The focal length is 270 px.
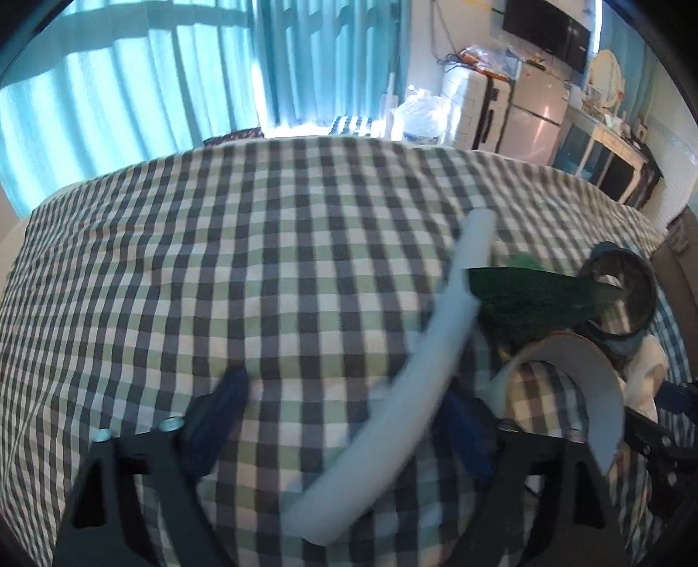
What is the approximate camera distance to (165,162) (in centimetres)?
15.8

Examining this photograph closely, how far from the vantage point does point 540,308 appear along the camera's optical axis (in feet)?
0.25

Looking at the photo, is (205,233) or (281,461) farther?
(205,233)

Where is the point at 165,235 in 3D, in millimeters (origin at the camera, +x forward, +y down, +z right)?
(132, -38, -102)

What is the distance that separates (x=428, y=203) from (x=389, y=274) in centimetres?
5.8

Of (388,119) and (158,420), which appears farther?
(388,119)

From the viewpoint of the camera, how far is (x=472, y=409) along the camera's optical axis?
0.07 m

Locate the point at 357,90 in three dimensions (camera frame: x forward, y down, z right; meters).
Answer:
(1.326, -1.323, 0.120)

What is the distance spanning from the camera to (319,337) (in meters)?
0.10

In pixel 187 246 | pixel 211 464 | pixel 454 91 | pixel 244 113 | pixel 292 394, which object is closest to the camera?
pixel 211 464

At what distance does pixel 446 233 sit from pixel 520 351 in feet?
0.23

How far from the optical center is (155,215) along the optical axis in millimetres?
139

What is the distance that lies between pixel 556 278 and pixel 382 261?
74 millimetres

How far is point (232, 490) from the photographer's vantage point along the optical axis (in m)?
0.07

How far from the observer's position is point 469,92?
35.71 inches

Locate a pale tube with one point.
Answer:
[410, 384]

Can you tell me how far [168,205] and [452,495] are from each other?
0.699 feet

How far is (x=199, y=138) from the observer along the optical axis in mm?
885
